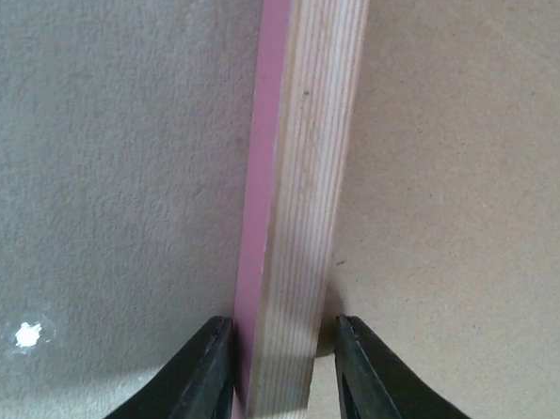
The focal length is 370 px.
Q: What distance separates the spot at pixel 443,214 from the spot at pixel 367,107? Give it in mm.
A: About 37 millimeters
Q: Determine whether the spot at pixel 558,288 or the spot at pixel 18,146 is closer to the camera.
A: The spot at pixel 18,146
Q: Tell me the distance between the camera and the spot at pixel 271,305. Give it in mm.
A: About 75 millimeters
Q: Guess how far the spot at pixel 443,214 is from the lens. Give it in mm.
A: About 99 millimeters
